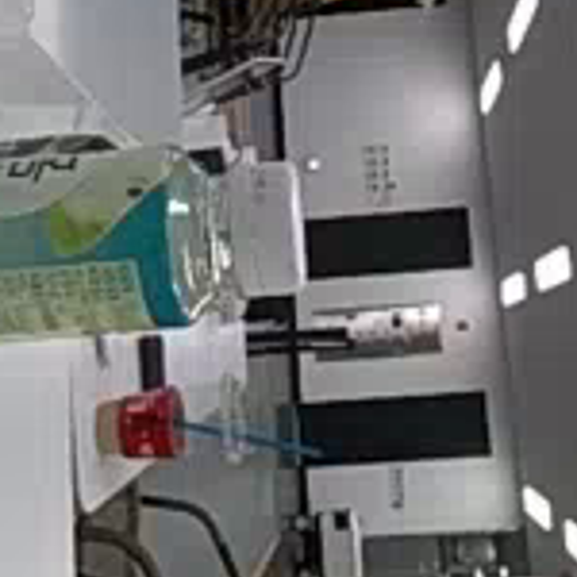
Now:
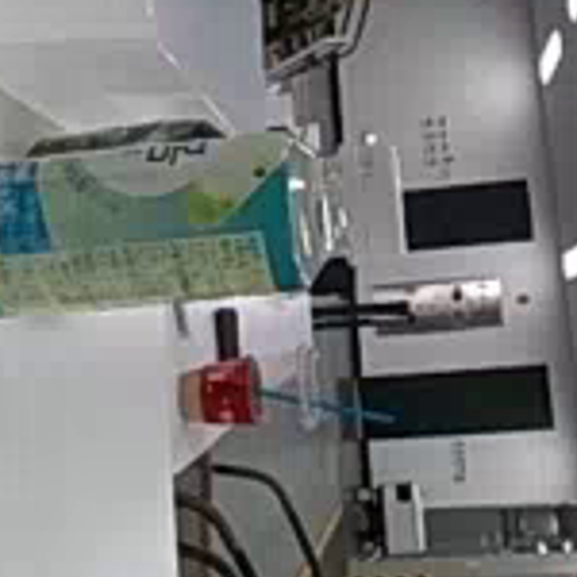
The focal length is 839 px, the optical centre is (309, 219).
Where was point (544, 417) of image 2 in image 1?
[482, 444]
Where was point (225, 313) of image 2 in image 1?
[149, 342]
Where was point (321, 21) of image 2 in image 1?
[263, 44]
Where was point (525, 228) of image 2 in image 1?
[464, 256]
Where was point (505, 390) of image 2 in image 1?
[444, 417]
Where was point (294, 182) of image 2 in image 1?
[175, 205]
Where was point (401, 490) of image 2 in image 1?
[339, 518]
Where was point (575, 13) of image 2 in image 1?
[514, 45]
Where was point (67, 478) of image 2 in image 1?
out of view
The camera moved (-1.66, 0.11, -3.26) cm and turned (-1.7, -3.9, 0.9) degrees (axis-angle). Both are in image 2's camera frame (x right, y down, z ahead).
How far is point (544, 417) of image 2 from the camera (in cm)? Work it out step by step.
Match in image 1: (482, 444)
Lens distortion: small
Corrected for the turn = (482, 444) rotated by (1.7, 3.9, -0.9) degrees = (544, 418)
Disparity in y = 418 - 417 = 1 px, too small to triangulate
Estimated depth ≈ 793.2 cm
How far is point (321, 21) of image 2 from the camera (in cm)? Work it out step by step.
Match in image 1: (263, 44)
Lens distortion: small
Corrected for the turn = (263, 44) rotated by (1.7, 3.9, -0.9) degrees = (317, 18)
Disparity in x = 317 - 321 = -4 px, too small to triangulate
Estimated depth ≈ 391.7 cm
